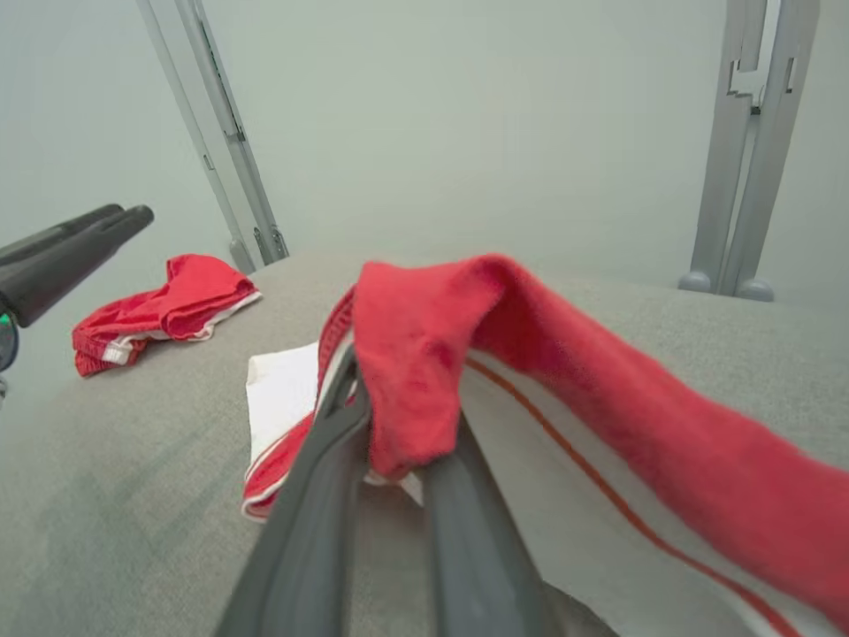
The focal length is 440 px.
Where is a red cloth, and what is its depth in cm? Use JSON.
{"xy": [174, 312], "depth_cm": 44.7}
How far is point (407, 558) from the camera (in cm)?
21.1
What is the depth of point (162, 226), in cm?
100.8
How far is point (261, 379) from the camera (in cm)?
36.0
